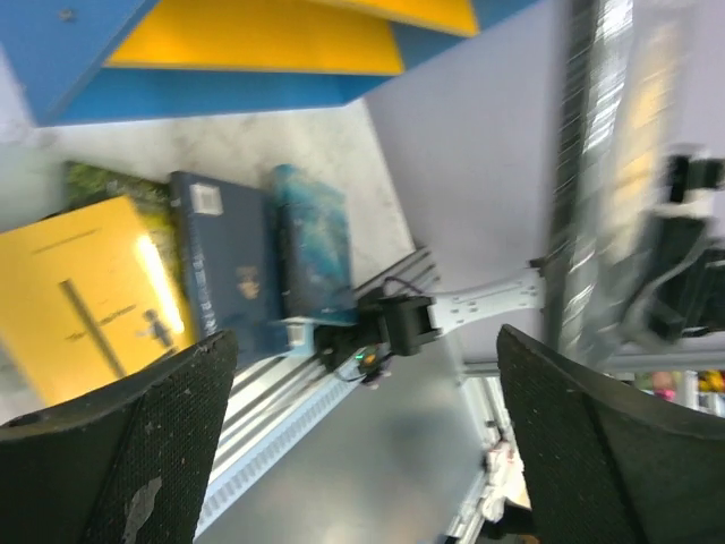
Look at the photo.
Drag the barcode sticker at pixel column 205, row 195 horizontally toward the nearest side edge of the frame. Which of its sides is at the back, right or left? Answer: right
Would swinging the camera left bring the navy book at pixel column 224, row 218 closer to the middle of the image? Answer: yes
